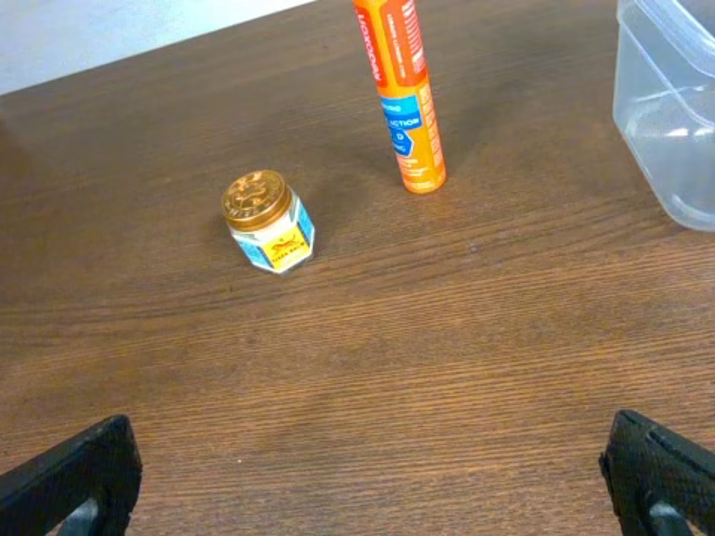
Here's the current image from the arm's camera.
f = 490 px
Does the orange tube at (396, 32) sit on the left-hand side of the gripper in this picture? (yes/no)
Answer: No.
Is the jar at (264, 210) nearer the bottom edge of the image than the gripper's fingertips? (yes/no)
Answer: No.
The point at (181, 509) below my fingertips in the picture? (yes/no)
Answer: Yes.
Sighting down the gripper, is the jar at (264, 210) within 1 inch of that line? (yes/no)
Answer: No.
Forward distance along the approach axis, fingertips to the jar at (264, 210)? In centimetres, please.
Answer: 17.7 centimetres.
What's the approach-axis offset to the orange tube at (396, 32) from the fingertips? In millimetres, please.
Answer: 183 millimetres.
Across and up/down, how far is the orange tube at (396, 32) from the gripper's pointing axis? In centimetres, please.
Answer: Right: 1.0 centimetres, then up: 7.3 centimetres.
